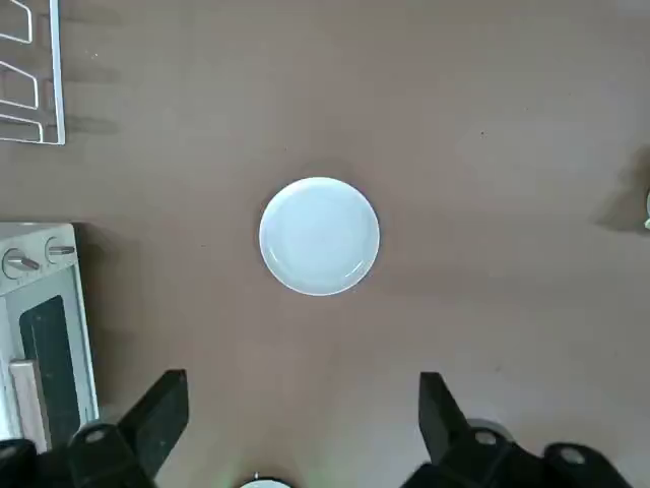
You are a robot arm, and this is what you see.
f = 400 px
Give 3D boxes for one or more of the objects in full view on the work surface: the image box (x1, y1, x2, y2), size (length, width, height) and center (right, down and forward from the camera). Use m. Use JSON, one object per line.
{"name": "white plate", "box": [259, 177, 380, 296], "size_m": [0.182, 0.180, 0.016], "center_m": [-0.009, -0.011, 0.622]}

